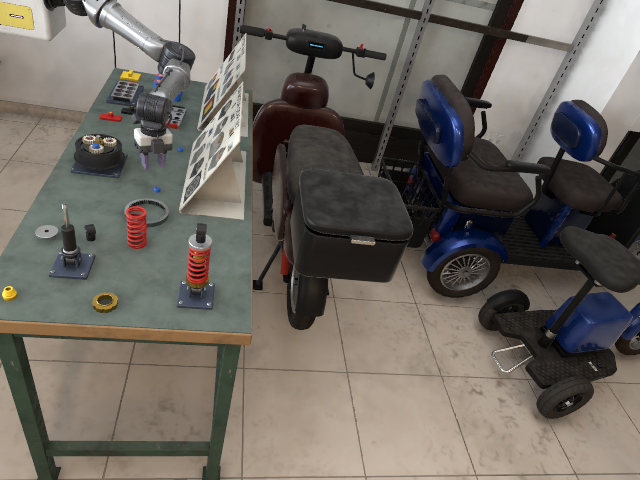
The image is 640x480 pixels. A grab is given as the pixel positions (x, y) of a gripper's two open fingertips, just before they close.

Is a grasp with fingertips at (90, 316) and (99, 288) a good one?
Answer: No

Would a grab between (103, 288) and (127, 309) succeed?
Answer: No

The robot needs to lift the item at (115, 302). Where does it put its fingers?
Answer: [[86, 305], [123, 300]]

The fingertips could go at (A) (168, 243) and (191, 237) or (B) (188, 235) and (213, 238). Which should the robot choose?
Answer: B

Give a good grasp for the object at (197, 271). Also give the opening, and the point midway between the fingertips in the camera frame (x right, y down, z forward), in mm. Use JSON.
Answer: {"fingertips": [[186, 233], [214, 240]], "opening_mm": 64, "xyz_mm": [-264, -6, 1061]}

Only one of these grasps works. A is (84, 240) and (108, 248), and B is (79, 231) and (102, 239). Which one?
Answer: B

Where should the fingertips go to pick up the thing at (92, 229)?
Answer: [[76, 233], [103, 238]]

